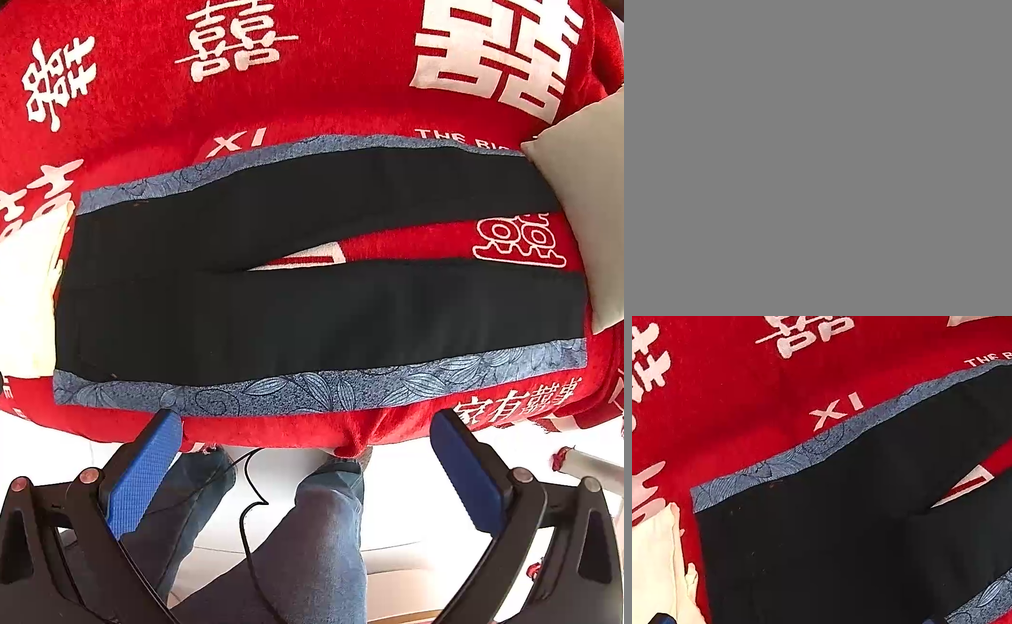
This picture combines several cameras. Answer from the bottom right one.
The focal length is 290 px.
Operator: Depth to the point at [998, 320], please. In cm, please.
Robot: Close to 54.0 cm.
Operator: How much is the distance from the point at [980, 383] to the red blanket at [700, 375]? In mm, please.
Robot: Looks like 502 mm.
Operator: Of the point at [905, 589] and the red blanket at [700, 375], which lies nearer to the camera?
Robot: Pretty sure it's the point at [905, 589].
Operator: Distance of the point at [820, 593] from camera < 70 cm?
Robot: Yes.
